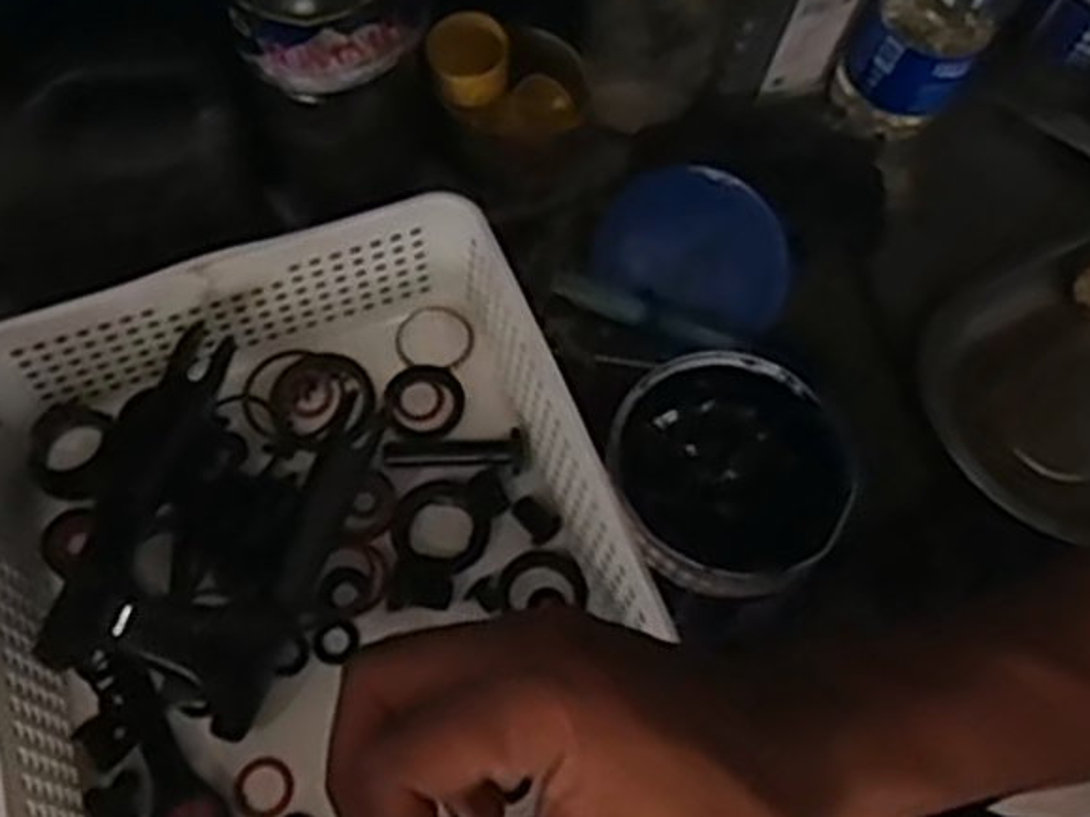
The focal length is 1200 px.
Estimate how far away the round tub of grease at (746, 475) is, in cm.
52.9
